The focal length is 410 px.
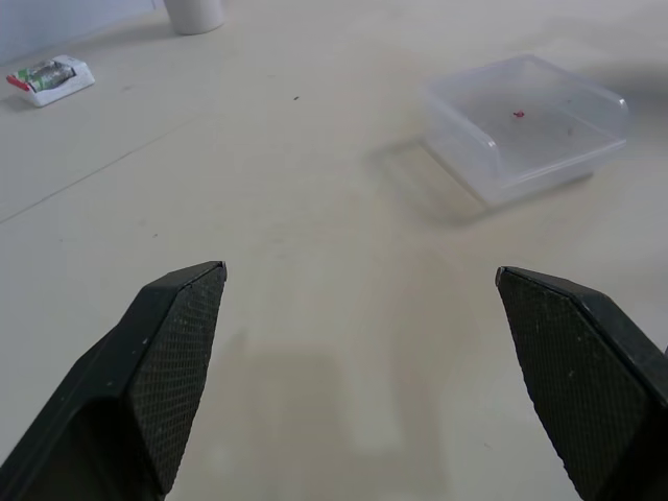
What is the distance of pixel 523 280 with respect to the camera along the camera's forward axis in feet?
0.295

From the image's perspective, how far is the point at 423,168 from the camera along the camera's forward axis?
11.59 inches

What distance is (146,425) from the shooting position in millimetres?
61

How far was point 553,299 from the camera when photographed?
0.256 feet

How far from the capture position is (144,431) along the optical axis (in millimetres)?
60

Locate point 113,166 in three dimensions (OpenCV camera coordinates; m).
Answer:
(-0.193, -0.075, 0.356)

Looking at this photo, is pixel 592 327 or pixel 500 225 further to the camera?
pixel 500 225

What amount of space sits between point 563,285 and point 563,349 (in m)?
0.013

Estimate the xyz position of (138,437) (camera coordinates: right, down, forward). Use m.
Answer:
(-0.029, 0.027, 0.060)

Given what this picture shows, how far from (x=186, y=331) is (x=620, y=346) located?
73 millimetres

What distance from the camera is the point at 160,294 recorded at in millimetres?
73

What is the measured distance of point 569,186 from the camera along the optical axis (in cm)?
25.8

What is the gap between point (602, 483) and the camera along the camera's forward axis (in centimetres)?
6.5

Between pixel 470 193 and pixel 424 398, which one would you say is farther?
pixel 470 193

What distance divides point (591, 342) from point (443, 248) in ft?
0.562

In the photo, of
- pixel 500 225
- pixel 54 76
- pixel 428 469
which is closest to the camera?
pixel 428 469

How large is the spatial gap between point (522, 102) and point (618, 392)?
320 mm

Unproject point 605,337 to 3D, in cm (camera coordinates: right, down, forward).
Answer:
(4.3, 1.4, 6.5)

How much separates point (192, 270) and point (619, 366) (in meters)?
0.080

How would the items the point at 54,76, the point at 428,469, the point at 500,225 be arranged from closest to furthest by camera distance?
the point at 428,469, the point at 500,225, the point at 54,76

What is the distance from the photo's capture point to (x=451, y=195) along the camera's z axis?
27.0 cm

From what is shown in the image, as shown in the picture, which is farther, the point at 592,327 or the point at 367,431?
the point at 367,431

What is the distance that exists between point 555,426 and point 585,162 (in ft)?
0.784
